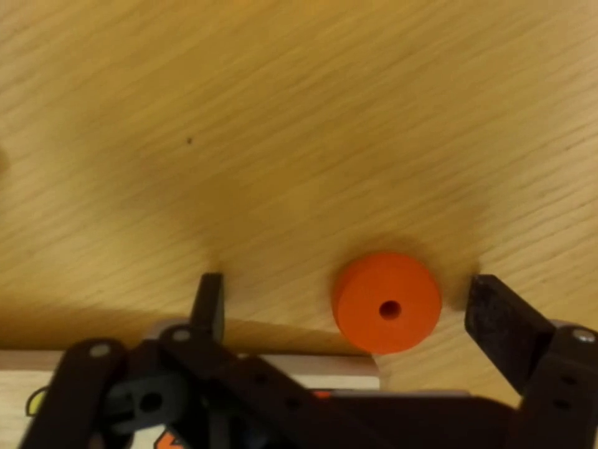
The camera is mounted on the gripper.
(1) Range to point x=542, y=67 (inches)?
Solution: Seen from the camera, point x=542, y=67 lies at a depth of 5.7 in.
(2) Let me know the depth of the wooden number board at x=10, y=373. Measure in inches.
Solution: The estimated depth of the wooden number board at x=10, y=373 from the camera is 5.7 in.
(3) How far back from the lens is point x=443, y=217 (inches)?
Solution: The distance from the camera to point x=443, y=217 is 6.3 in.
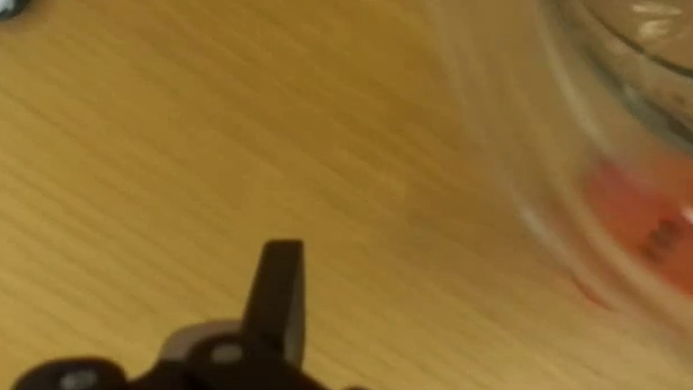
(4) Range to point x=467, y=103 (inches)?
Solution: Seen from the camera, point x=467, y=103 lies at a depth of 6.9 in.
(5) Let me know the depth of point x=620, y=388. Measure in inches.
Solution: The estimated depth of point x=620, y=388 from the camera is 7.9 in.
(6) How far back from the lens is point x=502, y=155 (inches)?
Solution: The distance from the camera to point x=502, y=155 is 7.0 in.
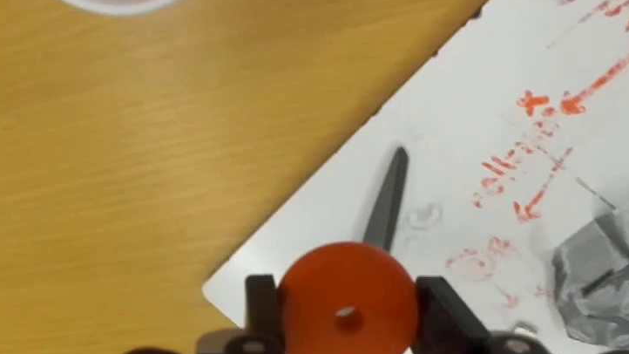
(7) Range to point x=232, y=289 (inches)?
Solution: Seen from the camera, point x=232, y=289 lies at a depth of 13.6 in.
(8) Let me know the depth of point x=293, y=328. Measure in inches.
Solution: The estimated depth of point x=293, y=328 from the camera is 6.6 in.
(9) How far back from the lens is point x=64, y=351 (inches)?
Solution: The distance from the camera to point x=64, y=351 is 15.4 in.
